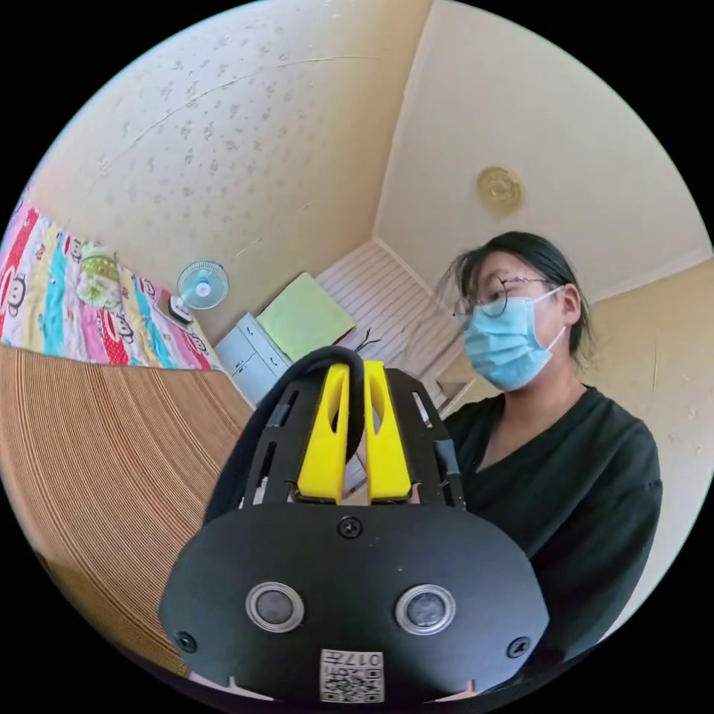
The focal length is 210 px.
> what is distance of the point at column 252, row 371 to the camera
233.2 centimeters
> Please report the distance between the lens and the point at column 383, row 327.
304.7 centimeters
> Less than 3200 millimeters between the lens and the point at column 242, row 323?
yes
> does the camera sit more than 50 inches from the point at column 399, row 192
yes
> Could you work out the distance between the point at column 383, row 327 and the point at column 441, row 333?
95.1 centimeters
